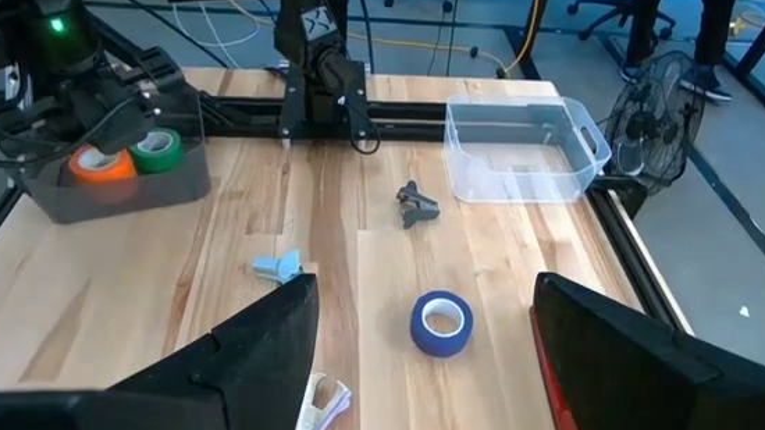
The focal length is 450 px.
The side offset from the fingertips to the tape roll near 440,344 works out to 3.8cm to the right.
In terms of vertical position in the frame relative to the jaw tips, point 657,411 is further down.
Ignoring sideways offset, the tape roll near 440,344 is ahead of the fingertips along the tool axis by 26.7cm.
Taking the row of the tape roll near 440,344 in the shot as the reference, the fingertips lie above it.
